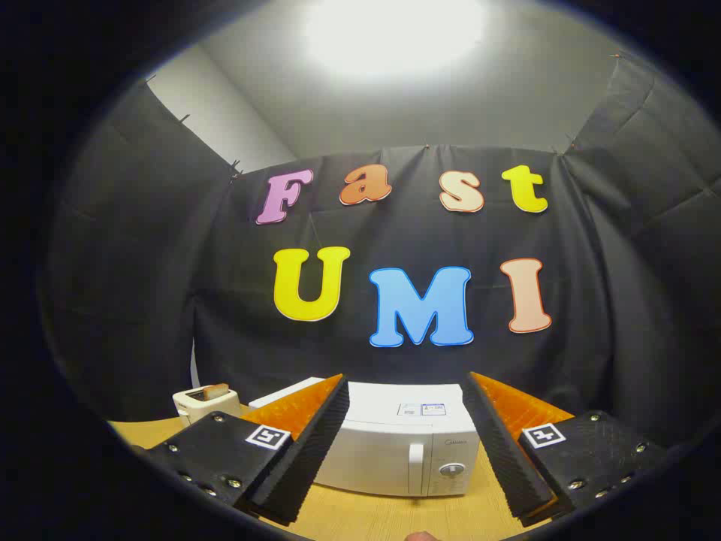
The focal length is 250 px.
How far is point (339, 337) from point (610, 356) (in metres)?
0.933

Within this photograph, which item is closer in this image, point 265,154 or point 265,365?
point 265,365

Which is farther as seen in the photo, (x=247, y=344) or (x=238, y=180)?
(x=238, y=180)

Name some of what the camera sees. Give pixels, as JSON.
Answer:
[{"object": "small pale toaster", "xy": [206, 402]}, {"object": "wooden desk", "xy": [388, 518]}, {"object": "round control knob", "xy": [452, 469]}, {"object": "upright door handle", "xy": [415, 468]}]

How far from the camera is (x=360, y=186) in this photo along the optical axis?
1.050 meters

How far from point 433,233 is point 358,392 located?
0.662 meters

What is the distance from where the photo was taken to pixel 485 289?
735mm

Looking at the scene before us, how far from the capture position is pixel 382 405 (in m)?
0.393

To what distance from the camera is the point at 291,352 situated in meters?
0.838

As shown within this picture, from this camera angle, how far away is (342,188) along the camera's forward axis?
1.075 metres

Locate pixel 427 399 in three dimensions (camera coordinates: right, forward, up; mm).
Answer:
(121, 409, -292)

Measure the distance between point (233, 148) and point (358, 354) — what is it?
2.418 m

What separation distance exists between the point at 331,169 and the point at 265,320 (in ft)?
2.850

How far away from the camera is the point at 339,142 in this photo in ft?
8.336

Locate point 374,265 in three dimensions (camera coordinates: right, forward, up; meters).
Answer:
(0.049, 0.876, 0.020)

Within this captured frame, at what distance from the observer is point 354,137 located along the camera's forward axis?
242.6 centimetres

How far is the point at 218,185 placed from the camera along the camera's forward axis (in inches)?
46.44

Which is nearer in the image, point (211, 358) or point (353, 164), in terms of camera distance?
point (211, 358)
